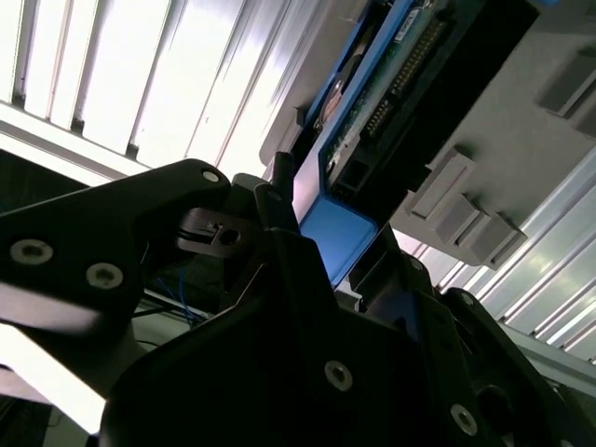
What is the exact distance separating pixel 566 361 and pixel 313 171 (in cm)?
39.7

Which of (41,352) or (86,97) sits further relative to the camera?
(86,97)

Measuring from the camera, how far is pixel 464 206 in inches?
10.48

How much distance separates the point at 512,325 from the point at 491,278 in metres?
0.07

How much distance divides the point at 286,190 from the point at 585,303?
353 millimetres

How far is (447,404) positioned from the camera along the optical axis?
69 millimetres

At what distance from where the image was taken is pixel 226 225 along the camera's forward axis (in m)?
0.10

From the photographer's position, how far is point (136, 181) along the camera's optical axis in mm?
91

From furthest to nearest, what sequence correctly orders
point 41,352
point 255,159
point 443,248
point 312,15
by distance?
point 443,248 → point 255,159 → point 312,15 → point 41,352

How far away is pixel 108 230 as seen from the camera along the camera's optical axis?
73mm

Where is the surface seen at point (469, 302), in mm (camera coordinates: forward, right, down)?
(117, 55, 26)

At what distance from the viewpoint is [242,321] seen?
74 millimetres

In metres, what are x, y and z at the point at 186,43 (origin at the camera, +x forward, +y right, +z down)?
(0.232, -0.070, -0.113)

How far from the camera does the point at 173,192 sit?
9.3cm

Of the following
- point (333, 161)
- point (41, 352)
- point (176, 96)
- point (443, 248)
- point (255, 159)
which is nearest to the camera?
point (41, 352)

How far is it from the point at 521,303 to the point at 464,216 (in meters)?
0.14

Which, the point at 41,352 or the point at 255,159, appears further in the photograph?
the point at 255,159

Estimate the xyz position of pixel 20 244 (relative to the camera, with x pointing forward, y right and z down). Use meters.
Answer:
(0.063, -0.048, 0.004)

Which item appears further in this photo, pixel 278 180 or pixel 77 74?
pixel 77 74

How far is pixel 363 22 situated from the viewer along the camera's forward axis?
199mm

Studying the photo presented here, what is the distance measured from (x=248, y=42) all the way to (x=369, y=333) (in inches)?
8.17

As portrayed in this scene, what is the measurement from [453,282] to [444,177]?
11.2 centimetres

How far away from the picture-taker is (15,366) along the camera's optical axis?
0.06 meters
